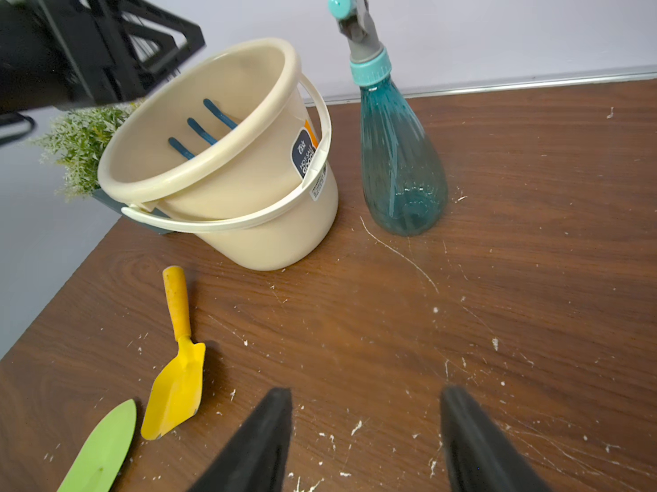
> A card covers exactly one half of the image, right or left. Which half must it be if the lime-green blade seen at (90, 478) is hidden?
Left.
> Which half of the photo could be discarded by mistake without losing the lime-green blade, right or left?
Right.
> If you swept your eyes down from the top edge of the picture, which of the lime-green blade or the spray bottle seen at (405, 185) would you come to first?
The spray bottle.
